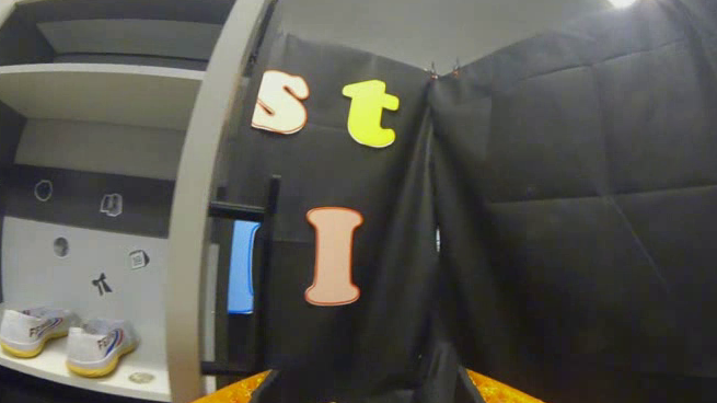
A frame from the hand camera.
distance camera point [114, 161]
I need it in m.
about 0.546 m
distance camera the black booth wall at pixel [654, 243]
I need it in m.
about 0.424 m
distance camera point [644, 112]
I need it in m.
about 0.472 m
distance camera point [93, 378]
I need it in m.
about 0.286 m
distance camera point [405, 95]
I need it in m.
about 1.134 m
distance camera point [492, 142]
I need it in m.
about 0.850 m
